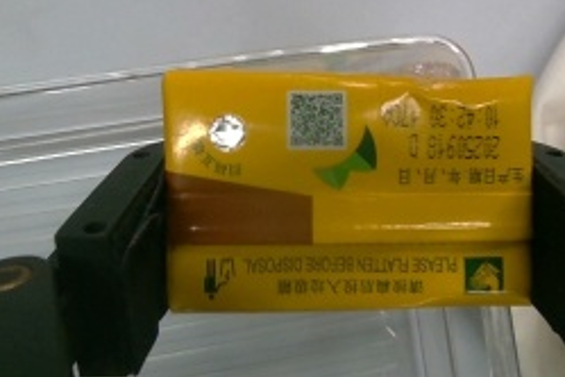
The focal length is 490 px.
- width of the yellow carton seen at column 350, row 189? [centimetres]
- 4.0 centimetres
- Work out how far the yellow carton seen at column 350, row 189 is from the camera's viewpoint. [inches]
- 3.2 inches
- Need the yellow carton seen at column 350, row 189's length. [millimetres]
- 61 millimetres
